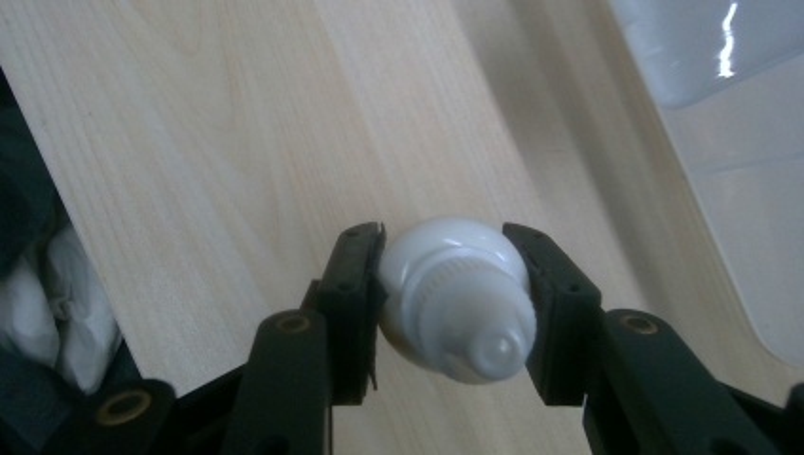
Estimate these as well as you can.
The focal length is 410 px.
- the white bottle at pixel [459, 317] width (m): 0.028
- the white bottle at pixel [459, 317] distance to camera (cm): 6.7
